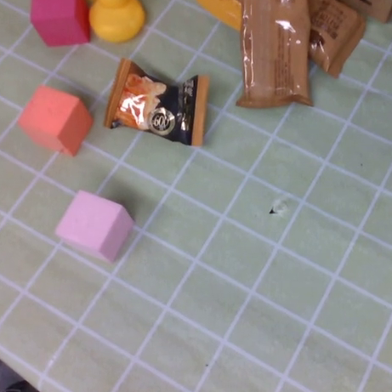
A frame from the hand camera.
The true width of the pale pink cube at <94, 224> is 4.7 centimeters.
